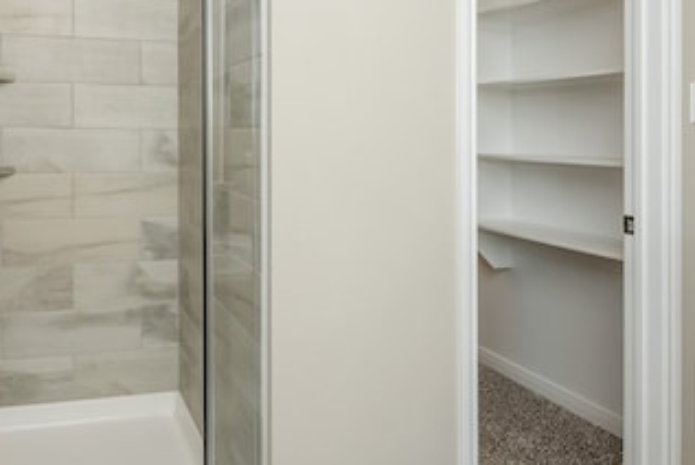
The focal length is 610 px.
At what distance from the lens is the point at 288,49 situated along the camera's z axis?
4.83 feet

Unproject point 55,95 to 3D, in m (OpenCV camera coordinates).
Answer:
(-1.20, -0.56, 2.29)

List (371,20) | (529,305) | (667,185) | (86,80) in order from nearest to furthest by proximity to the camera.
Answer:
(371,20)
(667,185)
(86,80)
(529,305)

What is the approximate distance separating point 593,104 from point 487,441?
58.4 inches

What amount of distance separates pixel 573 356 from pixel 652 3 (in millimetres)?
1659

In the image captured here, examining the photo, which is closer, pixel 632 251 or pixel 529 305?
pixel 632 251

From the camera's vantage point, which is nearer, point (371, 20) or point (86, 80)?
point (371, 20)

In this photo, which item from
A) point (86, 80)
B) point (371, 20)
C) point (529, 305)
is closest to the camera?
point (371, 20)

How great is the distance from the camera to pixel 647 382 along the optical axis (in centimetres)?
206

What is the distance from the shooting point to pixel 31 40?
2213 mm

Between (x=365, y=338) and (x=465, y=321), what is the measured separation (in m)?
0.28

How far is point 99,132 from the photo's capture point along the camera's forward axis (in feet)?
7.89

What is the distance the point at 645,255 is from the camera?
201 cm

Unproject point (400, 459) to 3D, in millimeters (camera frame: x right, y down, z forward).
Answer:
(110, 576, 1725)

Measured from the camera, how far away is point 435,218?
170 cm

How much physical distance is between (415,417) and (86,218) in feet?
5.02

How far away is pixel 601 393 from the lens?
9.68ft

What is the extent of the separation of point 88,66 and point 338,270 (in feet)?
4.90

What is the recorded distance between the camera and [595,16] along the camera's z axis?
2850 mm

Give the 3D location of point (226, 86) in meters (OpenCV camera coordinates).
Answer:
(-0.35, -0.42, 1.71)

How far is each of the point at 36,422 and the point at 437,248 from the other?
5.89 feet

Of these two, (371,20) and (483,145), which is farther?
(483,145)

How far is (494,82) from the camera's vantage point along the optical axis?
294 centimetres
